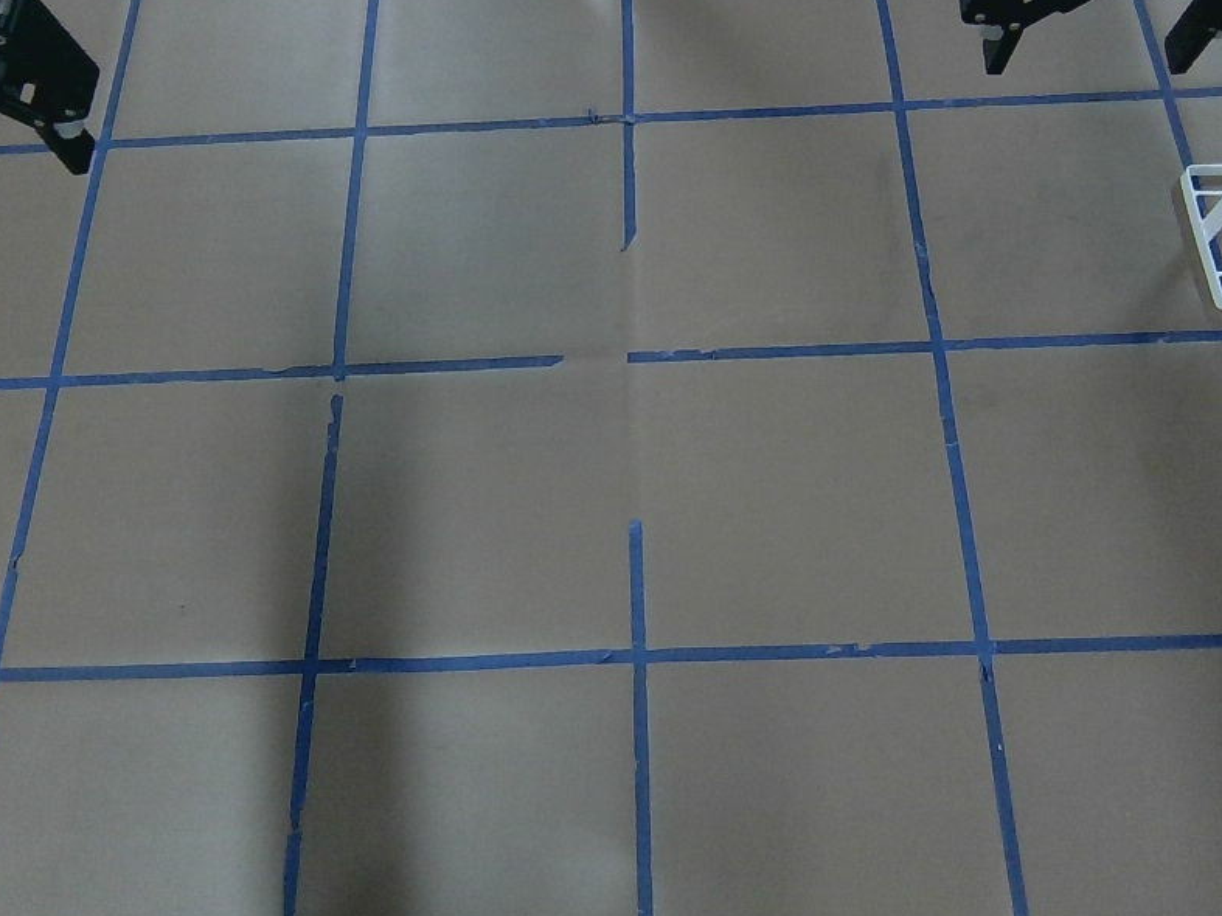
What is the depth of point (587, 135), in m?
0.981
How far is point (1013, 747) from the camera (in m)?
0.746
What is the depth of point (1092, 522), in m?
0.804
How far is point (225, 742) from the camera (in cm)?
77.4
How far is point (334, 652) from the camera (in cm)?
79.8
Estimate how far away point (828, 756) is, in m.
0.749
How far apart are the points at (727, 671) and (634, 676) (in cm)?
6.7
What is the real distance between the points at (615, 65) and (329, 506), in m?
0.477
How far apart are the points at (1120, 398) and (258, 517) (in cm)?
67.9
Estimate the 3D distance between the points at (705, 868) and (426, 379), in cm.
42.1
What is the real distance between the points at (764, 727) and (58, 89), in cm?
58.7
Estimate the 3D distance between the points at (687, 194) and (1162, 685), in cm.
52.6
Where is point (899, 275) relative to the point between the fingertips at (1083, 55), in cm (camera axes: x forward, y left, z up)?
34.9, 0.0, -8.1
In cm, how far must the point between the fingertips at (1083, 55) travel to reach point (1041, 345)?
35.8
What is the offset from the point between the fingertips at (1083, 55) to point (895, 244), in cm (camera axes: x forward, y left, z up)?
35.7, 0.2, -5.4
